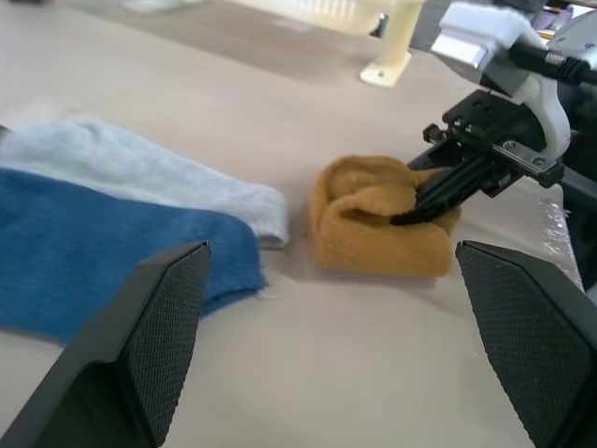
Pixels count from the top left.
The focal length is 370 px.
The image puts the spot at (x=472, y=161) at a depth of 8 inches.
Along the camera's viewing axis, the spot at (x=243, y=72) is 16 inches out.
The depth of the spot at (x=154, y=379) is 3 inches.
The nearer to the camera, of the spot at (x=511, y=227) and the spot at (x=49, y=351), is the spot at (x=49, y=351).
